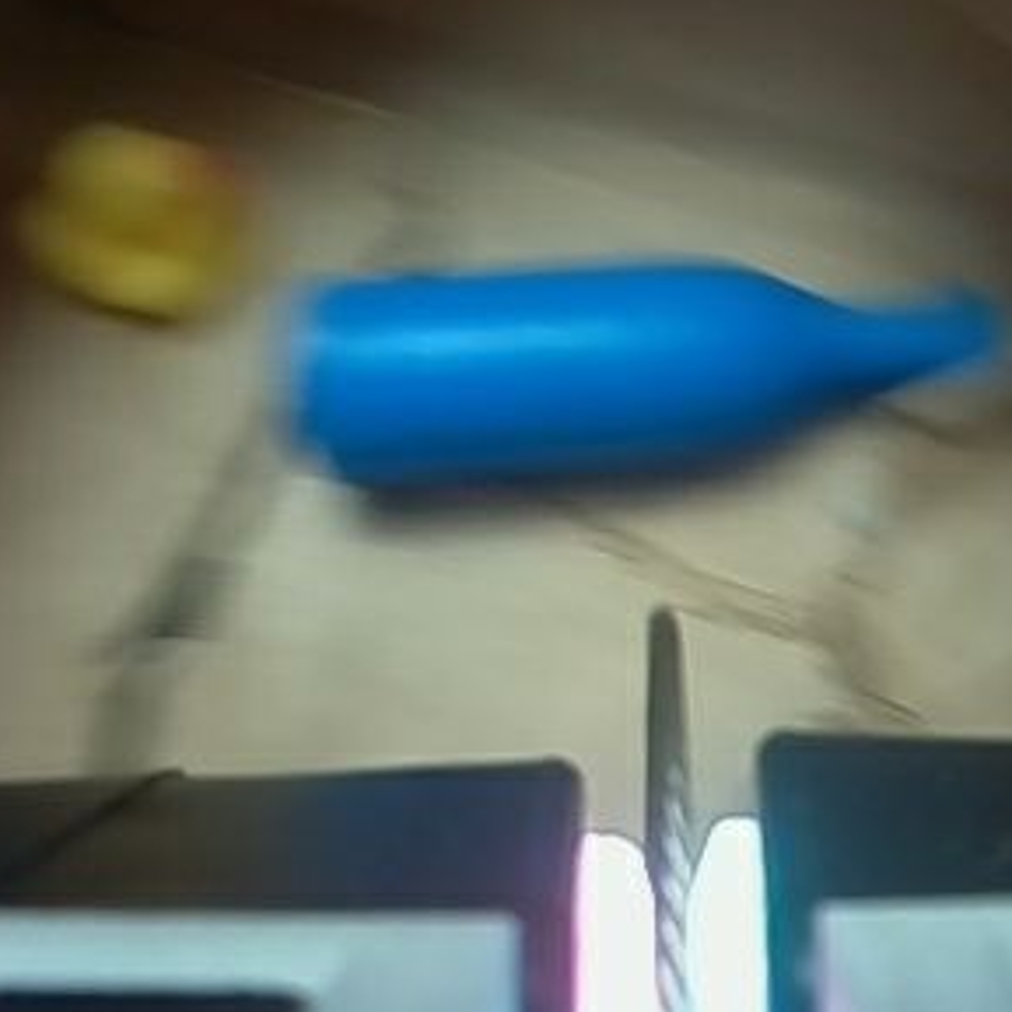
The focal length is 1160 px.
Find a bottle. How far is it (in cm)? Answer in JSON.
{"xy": [593, 365], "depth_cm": 17.0}
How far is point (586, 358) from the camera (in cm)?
17.0
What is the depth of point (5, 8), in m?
0.22
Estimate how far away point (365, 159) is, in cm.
21.4
